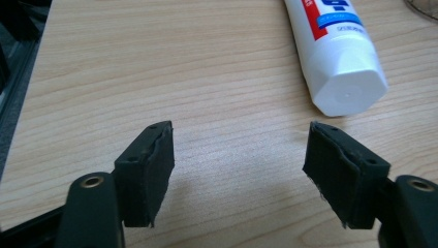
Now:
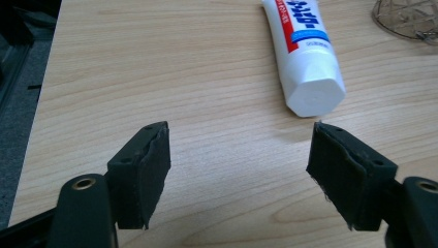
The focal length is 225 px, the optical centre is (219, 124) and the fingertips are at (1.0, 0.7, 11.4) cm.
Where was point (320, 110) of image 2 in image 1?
[354, 108]
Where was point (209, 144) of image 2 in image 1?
[220, 148]
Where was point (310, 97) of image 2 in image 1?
[342, 93]
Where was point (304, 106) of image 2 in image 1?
[334, 104]
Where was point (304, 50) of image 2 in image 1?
[334, 36]
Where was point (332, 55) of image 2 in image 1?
[368, 41]
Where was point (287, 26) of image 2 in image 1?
[311, 9]
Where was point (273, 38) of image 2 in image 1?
[292, 25]
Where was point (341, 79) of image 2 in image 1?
[381, 70]
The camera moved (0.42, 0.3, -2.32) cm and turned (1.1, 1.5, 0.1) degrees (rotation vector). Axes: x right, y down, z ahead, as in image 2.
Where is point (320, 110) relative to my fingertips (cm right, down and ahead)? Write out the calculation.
Match in image 1: (354, 108)
Lens distortion: small
With the camera's turn undone = (354, 108) rotated by (-1.1, -1.5, -0.1) degrees = (346, 112)
Parallax in x = 346 − 320 = 26 px
Pixels from centre = 346 − 219 = 127 px
Depth = (focal length × move right − pixels from centre × move ahead) / parallax = (225 × 0.42 − 127 × (-2.32)) / 26 = (94.5 − (-294.64)) / 26 = 389.14 / 26 = 15.0 cm
Right of the camera = (x − centre x) × depth / focal length = (320 − 219) × 15.0 / 225 = 6.7 cm
Down from the camera = (y − centre y) × depth / focal length = (110 − 124) × 15.0 / 225 = -0.9 cm
From the fingertips = (right, down, depth) − fingertips = (6.7, -0.9, 15.0) − (1.0, 0.7, 11.4) = (5.7, -1.6, 3.6) cm
Between the fingers? no
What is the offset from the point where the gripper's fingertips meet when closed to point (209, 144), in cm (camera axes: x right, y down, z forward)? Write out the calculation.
Match in image 1: (220, 148)
Lens distortion: small
With the camera's turn undone = (220, 148) rotated by (-1.1, -1.5, -0.1) degrees = (214, 152)
Parallax in y = 152 − 144 = 8 px, too small to triangulate
Estimated depth ≈ 15.1 cm
Right of the camera = (x − centre x) × depth / focal length = (209 − 219) × 15.1 / 225 = -0.7 cm
Down from the camera = (y − centre y) × depth / focal length = (144 − 124) × 15.1 / 225 = 1.3 cm
From the fingertips = (right, down, depth) − fingertips = (-0.7, 1.3, 15.1) − (1.0, 0.7, 11.4) = (-1.7, 0.6, 3.7) cm
Between the fingers? no
